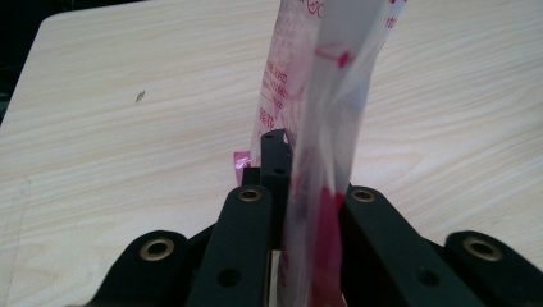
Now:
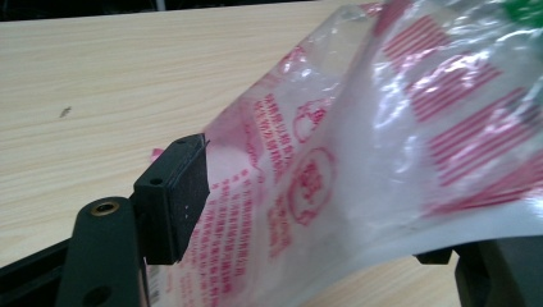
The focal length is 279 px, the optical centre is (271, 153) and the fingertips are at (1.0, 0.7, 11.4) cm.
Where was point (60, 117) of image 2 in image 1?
[136, 101]
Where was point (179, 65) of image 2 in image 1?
[246, 45]
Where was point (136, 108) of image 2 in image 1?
[207, 90]
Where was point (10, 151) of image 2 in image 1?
[95, 136]
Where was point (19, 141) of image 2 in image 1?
[102, 126]
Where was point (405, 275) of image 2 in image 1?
out of view
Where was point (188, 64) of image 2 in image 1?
[255, 43]
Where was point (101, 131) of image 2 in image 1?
[176, 115]
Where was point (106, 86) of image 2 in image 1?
[176, 69]
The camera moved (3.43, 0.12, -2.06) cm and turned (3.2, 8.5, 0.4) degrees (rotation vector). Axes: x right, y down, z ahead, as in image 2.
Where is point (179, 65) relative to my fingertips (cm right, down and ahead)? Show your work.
Match in image 1: (246, 45)
Lens distortion: small
Corrected for the turn = (246, 45) rotated by (-3.2, -8.5, -0.4) degrees = (204, 60)
Disparity in x = 204 - 179 = 25 px
Pixels from centre = 204 - 271 = -67 px
Depth = (focal length · move right - pixels from centre · move ahead) / disparity = (279 · 3.43 - (-67) · (-2.06)) / 25 = (956.97 - 138.02) / 25 = 818.95 / 25 = 32.8 cm
Right of the camera = (x - centre x) · depth / focal length = (179 - 271) · 32.8 / 279 = -10.8 cm
Down from the camera = (y - centre y) · depth / focal length = (65 - 153) · 32.8 / 279 = -10.3 cm
From the fingertips = (right, down, depth) - fingertips = (-10.8, -10.3, 32.8) - (1.0, 0.7, 11.4) = (-11.8, -11.0, 21.4) cm
Between the fingers? no
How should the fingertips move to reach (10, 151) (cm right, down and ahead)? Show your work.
Match in image 1: (95, 136)
Lens distortion: small
Corrected for the turn = (95, 136) rotated by (-3.2, -8.5, -0.4) degrees = (31, 152)
Disparity in x = 31 - 10 = 21 px
Pixels from centre = 31 - 271 = -240 px
Depth = (focal length · move right - pixels from centre · move ahead) / disparity = (279 · 3.43 - (-240) · (-2.06)) / 21 = (956.97 - 494.4) / 21 = 462.57 / 21 = 22.0 cm
Right of the camera ≈ -20.8 cm
Down from the camera ≈ -0.2 cm
From the fingertips = (right, down, depth) - fingertips = (-20.8, -0.2, 22.0) - (1.0, 0.7, 11.4) = (-21.8, -0.9, 10.6) cm
Between the fingers? no
